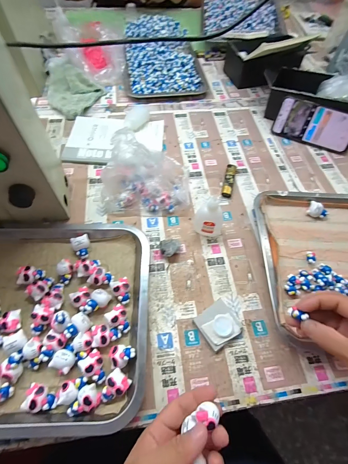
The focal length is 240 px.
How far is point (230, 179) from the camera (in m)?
0.47
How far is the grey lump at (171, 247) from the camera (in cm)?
38.6
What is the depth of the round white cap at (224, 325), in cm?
32.5
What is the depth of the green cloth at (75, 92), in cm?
60.1
